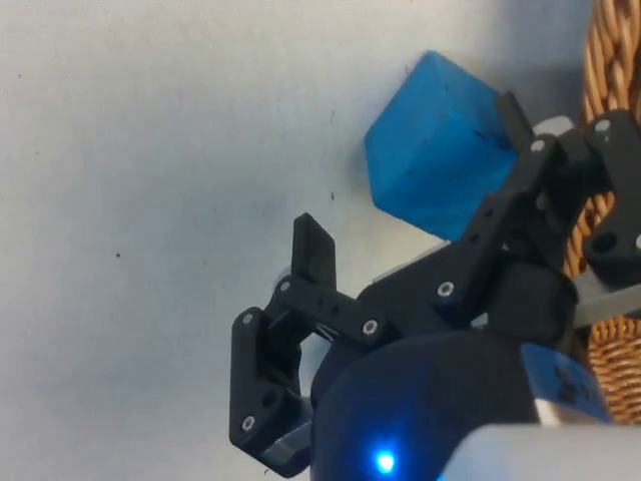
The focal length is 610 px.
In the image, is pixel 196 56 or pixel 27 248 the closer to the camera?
pixel 196 56

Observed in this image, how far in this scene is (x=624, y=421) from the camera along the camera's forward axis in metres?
0.345

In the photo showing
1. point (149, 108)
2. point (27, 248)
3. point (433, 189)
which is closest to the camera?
point (433, 189)

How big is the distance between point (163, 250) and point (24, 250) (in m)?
0.068

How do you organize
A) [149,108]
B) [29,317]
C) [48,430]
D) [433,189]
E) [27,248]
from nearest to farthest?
[433,189], [149,108], [27,248], [29,317], [48,430]

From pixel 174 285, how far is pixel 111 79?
11.8 cm

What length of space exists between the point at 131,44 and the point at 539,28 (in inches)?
6.52

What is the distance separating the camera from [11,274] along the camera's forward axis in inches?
12.50

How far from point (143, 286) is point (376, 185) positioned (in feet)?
0.492

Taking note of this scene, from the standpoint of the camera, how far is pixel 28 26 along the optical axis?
238mm

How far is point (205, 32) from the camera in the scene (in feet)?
0.800

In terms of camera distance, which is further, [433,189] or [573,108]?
[573,108]

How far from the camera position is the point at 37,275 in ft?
1.048

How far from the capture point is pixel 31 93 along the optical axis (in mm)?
256

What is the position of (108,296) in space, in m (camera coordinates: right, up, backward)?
(-0.116, -0.024, -0.333)

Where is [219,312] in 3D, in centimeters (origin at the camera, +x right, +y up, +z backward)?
(-5.8, -3.5, -34.6)

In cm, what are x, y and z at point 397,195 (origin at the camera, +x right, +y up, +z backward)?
(3.0, 2.2, -24.1)

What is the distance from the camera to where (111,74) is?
25.3cm

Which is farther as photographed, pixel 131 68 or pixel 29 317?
pixel 29 317

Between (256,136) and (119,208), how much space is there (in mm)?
78

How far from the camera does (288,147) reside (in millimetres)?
280

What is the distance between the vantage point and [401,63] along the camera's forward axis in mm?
258

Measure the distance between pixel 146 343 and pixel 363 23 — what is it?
21.9cm
